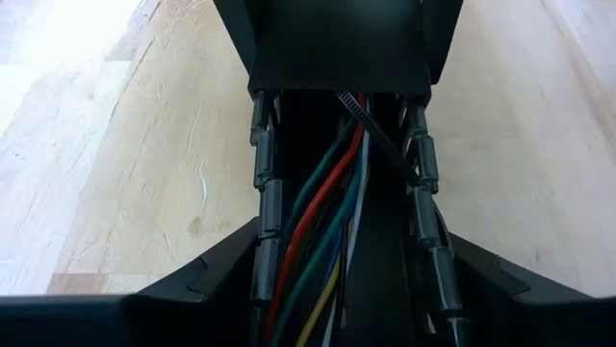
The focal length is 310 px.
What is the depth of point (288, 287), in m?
0.085
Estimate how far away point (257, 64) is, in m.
0.090
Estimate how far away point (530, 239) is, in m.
0.116
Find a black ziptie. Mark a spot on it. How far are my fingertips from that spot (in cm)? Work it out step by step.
Where the fingertips would meet: pixel (339, 231), depth ≈ 11.0 cm
Black ziptie: pixel (377, 134), depth ≈ 8.5 cm
Ahead = object depth - fingertip depth = 8.5 - 11.0 = -2.5 cm
Right of the fingertips ≈ 0.8 cm
Down from the fingertips ≈ -3.0 cm
Total distance = sqrt(ahead^2 + right^2 + down^2) = sqrt((-2.5)^2 + 0.8^2 + (-3.0)^2) = 4.0 cm
